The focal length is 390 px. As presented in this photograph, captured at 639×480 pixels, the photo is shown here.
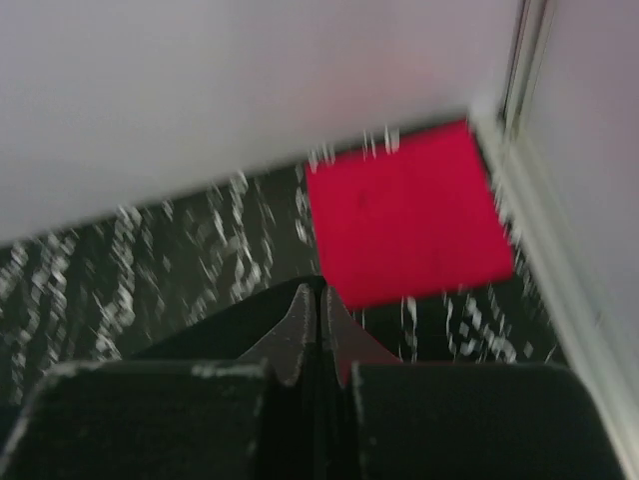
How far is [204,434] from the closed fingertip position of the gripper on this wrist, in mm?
116

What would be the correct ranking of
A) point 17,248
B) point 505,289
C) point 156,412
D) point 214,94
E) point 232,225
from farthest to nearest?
point 17,248
point 232,225
point 214,94
point 505,289
point 156,412

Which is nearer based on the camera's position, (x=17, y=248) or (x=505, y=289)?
(x=505, y=289)

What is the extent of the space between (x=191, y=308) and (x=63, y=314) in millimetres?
242

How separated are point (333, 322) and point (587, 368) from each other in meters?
0.421

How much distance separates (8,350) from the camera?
0.633 metres

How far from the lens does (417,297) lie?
0.486 meters

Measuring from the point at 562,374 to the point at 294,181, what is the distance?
1.955ft

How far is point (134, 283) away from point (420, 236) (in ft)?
1.466

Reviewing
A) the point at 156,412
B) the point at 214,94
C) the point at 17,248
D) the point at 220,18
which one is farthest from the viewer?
the point at 17,248

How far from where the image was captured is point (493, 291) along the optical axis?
18.27 inches

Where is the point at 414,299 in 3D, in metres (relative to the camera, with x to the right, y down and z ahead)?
(0.113, 0.068, 0.485)

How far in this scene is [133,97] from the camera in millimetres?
496

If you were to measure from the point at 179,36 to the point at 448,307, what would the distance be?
1.445 feet

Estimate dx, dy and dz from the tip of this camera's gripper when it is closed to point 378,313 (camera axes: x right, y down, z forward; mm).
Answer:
(71, 67, 342)

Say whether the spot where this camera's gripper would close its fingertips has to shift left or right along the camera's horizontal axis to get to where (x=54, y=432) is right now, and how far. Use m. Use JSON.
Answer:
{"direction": "left", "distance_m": 0.020}

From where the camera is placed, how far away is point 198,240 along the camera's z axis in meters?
0.619

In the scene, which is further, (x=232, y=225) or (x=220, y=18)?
(x=232, y=225)

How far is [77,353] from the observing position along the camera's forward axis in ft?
1.942

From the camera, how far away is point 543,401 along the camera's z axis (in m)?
0.032

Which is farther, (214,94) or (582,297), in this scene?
(214,94)

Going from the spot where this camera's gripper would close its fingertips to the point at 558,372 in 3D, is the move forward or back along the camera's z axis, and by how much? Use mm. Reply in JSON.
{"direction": "back", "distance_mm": 115}

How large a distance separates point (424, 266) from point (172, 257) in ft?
1.276

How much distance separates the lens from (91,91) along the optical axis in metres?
0.478

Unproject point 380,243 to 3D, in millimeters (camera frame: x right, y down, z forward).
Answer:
(75, -1, 515)

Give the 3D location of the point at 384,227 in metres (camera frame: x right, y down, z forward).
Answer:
(0.082, -0.022, 0.523)

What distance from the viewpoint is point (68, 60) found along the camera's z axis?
1.439 ft
